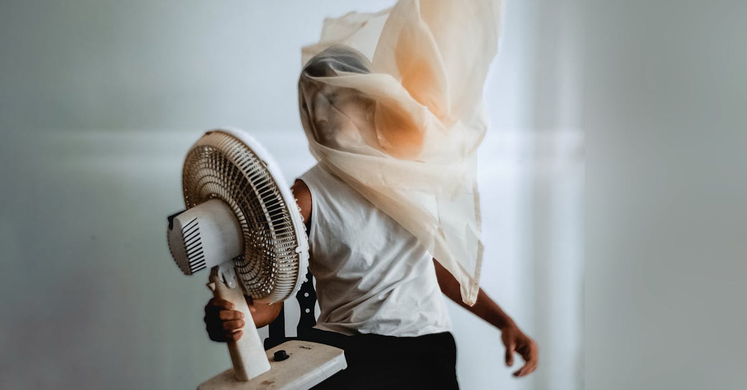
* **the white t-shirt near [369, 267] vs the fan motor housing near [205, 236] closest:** The fan motor housing.
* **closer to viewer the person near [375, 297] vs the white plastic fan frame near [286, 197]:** The white plastic fan frame.
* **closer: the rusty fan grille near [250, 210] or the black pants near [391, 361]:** The rusty fan grille.
